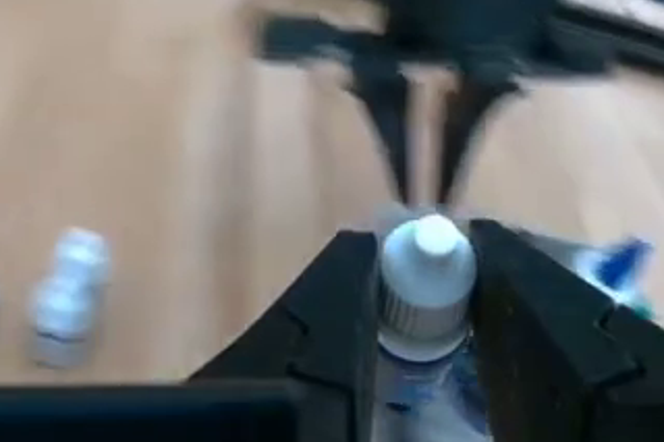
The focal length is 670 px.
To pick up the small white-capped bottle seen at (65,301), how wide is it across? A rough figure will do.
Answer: About 2 centimetres.
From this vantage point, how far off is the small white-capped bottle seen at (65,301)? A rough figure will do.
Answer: About 26 centimetres.
